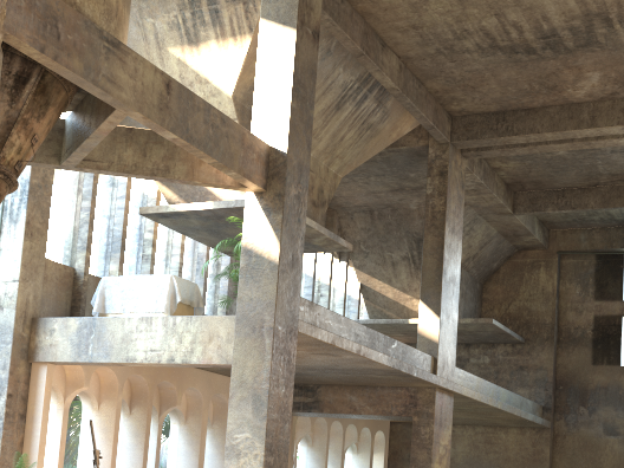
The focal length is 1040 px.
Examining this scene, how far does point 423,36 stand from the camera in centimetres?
1816

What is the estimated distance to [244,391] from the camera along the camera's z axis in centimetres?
1387

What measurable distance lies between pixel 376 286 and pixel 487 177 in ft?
16.9

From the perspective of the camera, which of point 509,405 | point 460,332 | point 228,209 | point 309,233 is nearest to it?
point 228,209

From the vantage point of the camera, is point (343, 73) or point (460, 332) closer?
point (343, 73)

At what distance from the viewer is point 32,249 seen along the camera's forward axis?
16385 mm

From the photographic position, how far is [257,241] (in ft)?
47.1

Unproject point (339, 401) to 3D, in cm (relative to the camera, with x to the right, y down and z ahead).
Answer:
(57, 342, 2116)

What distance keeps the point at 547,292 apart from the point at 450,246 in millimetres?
8795

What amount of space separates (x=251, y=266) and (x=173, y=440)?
4700cm

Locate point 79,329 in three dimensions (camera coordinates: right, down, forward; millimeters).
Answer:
(-3589, 1460, 15798)

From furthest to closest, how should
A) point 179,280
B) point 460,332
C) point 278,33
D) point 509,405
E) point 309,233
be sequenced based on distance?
point 460,332 → point 509,405 → point 309,233 → point 179,280 → point 278,33

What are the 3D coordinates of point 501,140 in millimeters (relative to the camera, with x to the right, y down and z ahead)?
(3714, -1810, 21274)

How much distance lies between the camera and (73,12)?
10.8 meters

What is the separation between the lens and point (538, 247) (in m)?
29.5

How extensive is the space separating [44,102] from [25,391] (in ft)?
20.0

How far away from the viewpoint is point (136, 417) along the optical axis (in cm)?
1856

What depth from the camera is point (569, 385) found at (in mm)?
28715

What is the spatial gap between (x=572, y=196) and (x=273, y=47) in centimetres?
1286

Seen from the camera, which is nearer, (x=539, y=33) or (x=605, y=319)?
(x=539, y=33)

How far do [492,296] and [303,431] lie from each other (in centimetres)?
799

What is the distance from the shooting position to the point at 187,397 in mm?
20391

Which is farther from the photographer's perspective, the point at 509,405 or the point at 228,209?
the point at 509,405
